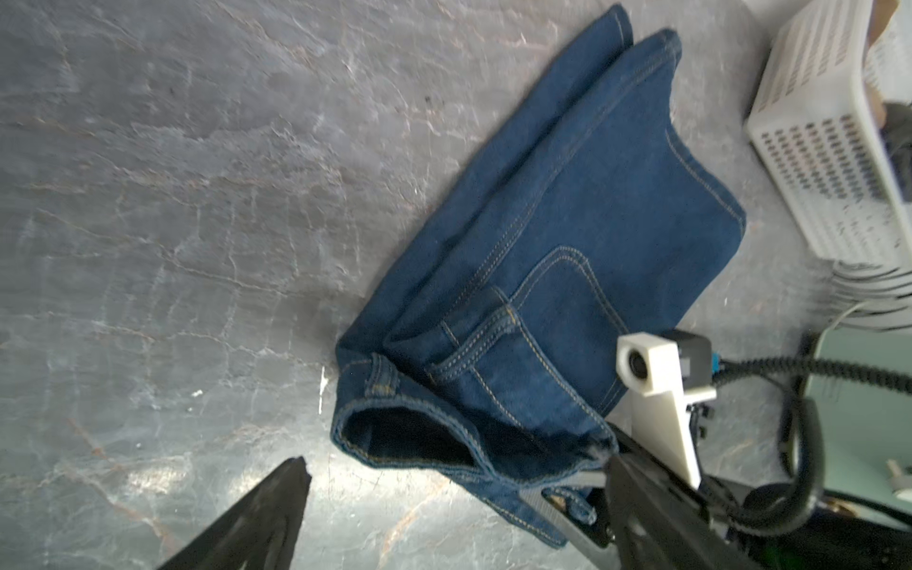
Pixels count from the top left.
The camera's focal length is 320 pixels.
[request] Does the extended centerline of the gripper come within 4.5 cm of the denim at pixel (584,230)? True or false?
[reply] false
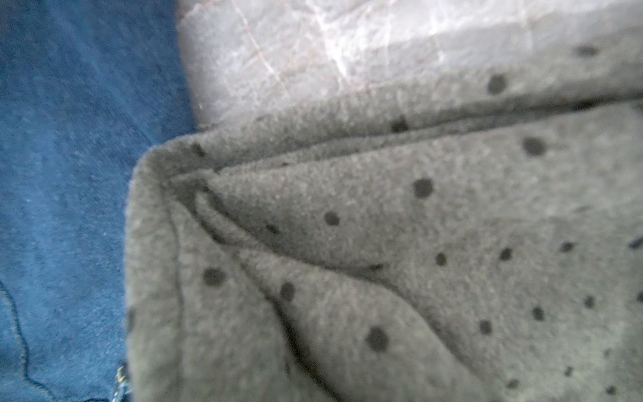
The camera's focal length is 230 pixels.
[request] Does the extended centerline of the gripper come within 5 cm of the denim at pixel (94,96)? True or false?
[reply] false
